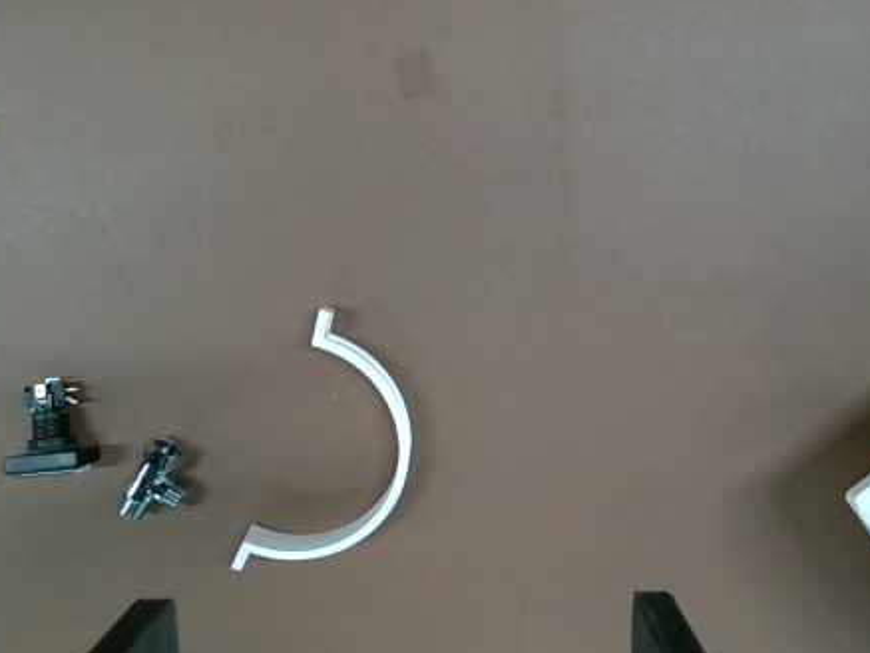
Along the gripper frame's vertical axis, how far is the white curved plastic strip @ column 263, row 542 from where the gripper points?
126 mm down.

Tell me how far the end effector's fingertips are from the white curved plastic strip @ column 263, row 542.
409 mm.

